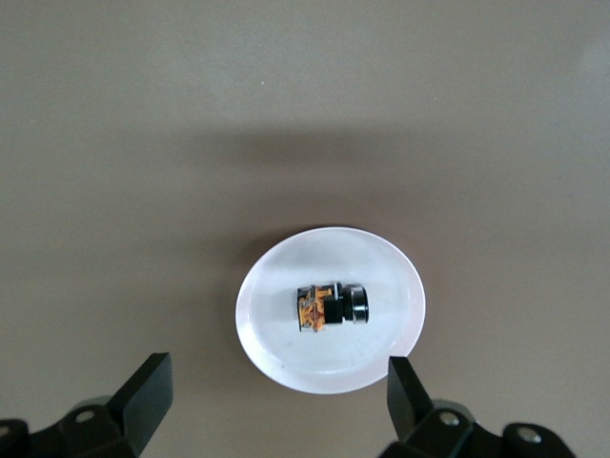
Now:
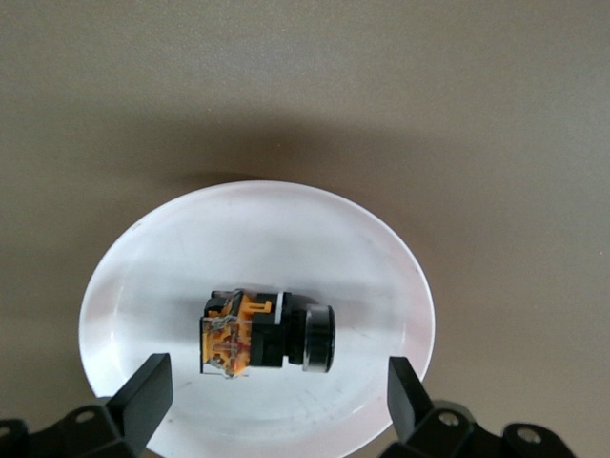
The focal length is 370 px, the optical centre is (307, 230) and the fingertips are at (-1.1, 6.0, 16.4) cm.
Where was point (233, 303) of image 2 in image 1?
[310, 293]
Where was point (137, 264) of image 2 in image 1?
[258, 279]
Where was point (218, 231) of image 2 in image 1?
[297, 255]
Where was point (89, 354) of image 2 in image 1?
[240, 330]
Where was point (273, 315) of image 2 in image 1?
[333, 295]
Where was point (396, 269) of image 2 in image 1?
[398, 262]
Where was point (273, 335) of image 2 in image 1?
[335, 306]
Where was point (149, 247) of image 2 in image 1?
[263, 269]
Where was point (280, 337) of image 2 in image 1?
[339, 307]
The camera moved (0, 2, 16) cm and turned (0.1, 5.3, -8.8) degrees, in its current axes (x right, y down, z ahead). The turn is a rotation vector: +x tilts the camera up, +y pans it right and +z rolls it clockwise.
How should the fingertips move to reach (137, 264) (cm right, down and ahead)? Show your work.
Match in image 1: (258, 279)
Lens distortion: small
Without the rotation = (258, 279) rotated by (-0.1, -5.3, 8.8) degrees = (216, 270)
Parallax in x = 216 - 137 = 79 px
Pixels from centre = 216 - 307 = -91 px
Depth = (focal length · move right - pixels from centre · move ahead) / parallax = (370 · 0 - (-91) · 16) / 79 = (0 - (-1456)) / 79 = 1456 / 79 = 18.4 cm
Right of the camera = (x - centre x) · depth / focal length = (137 - 307) · 18.4 / 370 = -8.5 cm
Down from the camera = (y - centre y) · depth / focal length = (264 - 230) · 18.4 / 370 = 1.7 cm
From the fingertips = (right, down, depth) - fingertips = (-8.5, 1.7, 18.4) - (-1.1, 6.0, 16.4) = (-7.4, -4.3, 2.0) cm
Between the fingers? no
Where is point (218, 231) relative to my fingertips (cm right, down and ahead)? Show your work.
Match in image 1: (297, 255)
Lens distortion: small
Without the rotation = (297, 255) rotated by (-0.1, -5.3, 8.8) degrees = (259, 251)
Parallax in x = 259 - 218 = 41 px
Pixels from centre = 259 - 307 = -48 px
Depth = (focal length · move right - pixels from centre · move ahead) / parallax = (370 · 0 - (-48) · 16) / 41 = (0 - (-768)) / 41 = 768 / 41 = 18.7 cm
Right of the camera = (x - centre x) · depth / focal length = (218 - 307) · 18.7 / 370 = -4.5 cm
Down from the camera = (y - centre y) · depth / focal length = (231 - 230) · 18.7 / 370 = 0.1 cm
From the fingertips = (right, down, depth) - fingertips = (-4.5, 0.1, 18.7) - (-1.1, 6.0, 16.4) = (-3.4, -5.9, 2.3) cm
Between the fingers? no
